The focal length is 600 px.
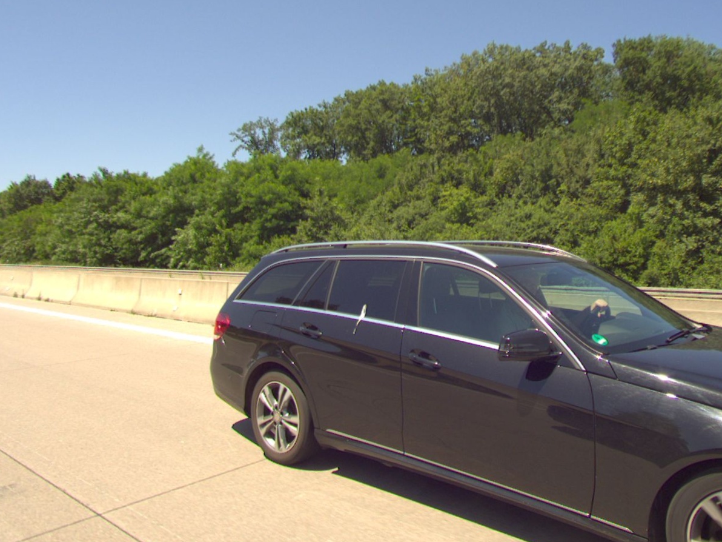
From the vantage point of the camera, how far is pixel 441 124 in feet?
231

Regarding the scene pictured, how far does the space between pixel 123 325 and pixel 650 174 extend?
27.9 m

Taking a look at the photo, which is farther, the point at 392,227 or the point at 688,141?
the point at 392,227

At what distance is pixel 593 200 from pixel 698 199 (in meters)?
5.46

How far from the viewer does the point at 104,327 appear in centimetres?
1185

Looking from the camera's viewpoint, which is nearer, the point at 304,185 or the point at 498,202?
the point at 498,202

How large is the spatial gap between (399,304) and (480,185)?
116 feet

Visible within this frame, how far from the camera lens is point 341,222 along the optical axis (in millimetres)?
44365

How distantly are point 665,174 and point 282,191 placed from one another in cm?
3296

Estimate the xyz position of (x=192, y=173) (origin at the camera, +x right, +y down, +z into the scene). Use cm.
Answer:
(-1711, -975, 6208)

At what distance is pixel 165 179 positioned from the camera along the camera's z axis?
6334cm

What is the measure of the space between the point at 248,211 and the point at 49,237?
3266 centimetres

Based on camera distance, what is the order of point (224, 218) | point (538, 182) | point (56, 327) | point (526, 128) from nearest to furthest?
point (56, 327)
point (538, 182)
point (224, 218)
point (526, 128)

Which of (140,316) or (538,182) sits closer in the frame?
(140,316)

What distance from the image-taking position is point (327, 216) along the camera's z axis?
148 ft

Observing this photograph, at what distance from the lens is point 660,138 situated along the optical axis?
33.2 meters

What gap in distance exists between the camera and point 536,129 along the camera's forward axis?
69.1m

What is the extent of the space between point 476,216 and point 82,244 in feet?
152

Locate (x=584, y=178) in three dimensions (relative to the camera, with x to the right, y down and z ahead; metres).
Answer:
(13.34, -5.36, 35.20)

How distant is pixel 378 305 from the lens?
5.23 meters

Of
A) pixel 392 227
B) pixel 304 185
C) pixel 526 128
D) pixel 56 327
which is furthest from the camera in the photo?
pixel 526 128

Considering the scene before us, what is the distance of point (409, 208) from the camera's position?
136ft

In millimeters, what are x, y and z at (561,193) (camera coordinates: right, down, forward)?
(12307, -4660, 36331)
